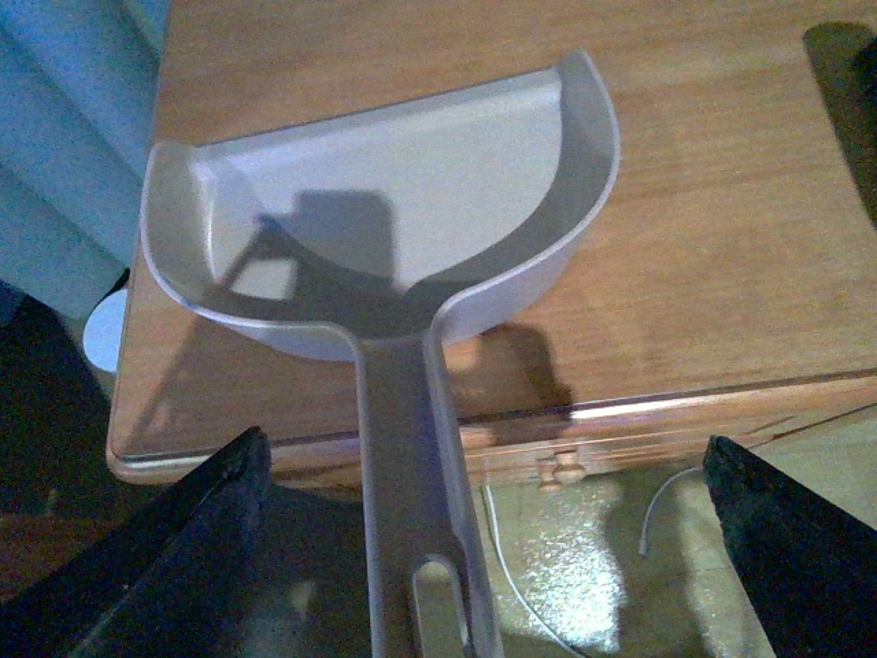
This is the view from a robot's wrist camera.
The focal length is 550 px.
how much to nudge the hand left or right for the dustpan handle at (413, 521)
Left: 0.016 m.
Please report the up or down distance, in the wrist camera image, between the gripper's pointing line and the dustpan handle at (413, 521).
Down: 0.058 m.
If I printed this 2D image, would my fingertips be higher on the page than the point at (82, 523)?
Yes.
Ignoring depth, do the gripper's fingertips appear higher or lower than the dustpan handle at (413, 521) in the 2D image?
Higher.
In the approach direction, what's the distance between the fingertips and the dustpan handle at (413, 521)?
0.034 m.
